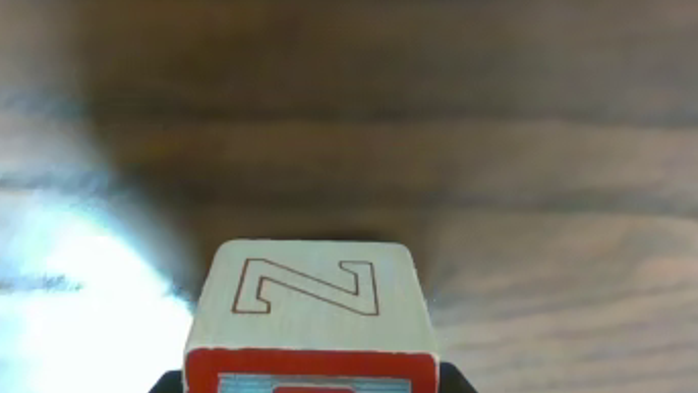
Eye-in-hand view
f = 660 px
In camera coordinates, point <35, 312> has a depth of 103 mm.
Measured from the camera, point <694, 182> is 111 mm away.
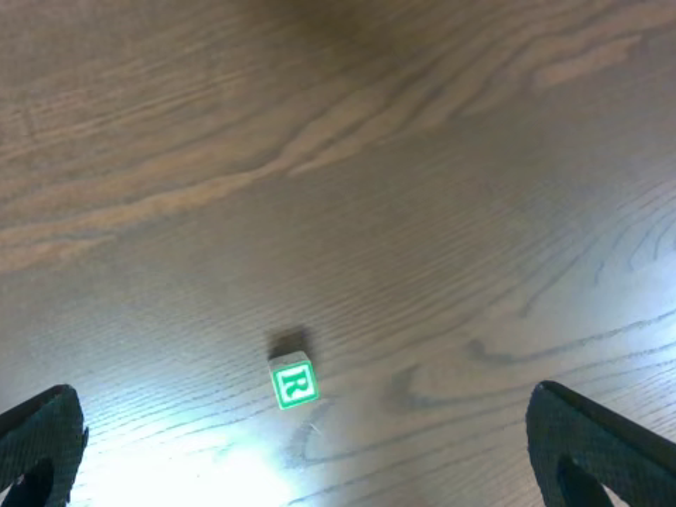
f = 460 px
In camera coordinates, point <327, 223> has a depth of 367 mm.
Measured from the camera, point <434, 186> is 388 mm away.
